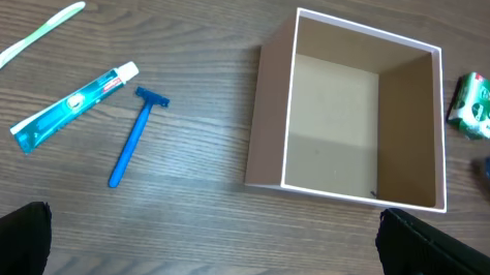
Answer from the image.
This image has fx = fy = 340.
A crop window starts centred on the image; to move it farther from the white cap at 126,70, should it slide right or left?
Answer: right
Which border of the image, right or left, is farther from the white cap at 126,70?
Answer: right
